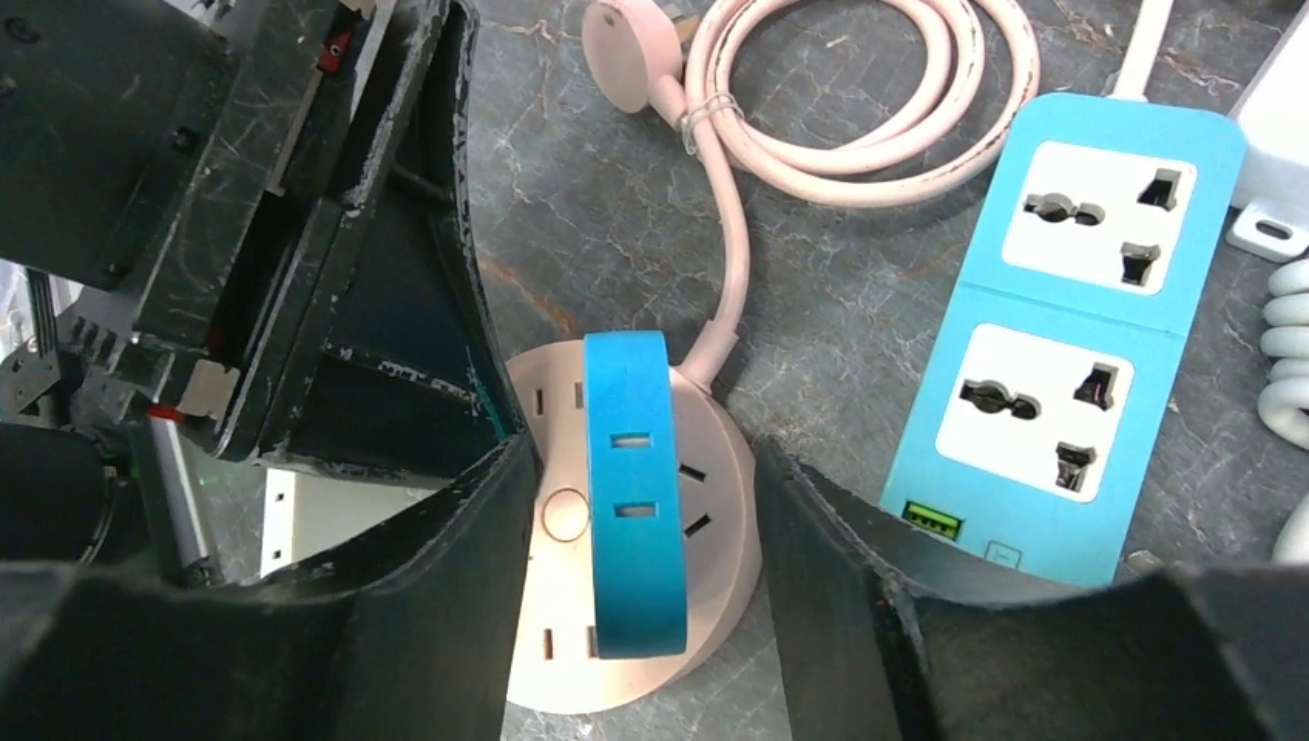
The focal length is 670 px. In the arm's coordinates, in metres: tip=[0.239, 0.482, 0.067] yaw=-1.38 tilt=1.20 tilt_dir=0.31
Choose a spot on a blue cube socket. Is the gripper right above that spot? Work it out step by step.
Blue cube socket: at (1024, 451)
Where the gripper would land: (644, 447)
Offset right in the picture ≈ 0.081 m
Offset up in the picture ≈ -0.001 m
Picture right, in the arm's axes = (cos(yaw), sin(yaw)) = (cos(-1.38), sin(-1.38)) = (0.190, -0.982)
Picture up, in the arm's axes = (-sin(yaw), cos(yaw)) = (0.982, 0.190)
Move = offset right * picture right + offset up * picture up = 0.081 * (0.190, -0.982) + (-0.001) * (0.982, 0.190) = (0.014, -0.080) m
Goal = tip + move = (0.239, 0.482) + (0.014, -0.080) = (0.253, 0.402) m
Length of the move = sqrt(0.014^2 + (-0.080)^2) = 0.081 m
Lined up (within 0.02 m)? 0.081 >= 0.02, so no
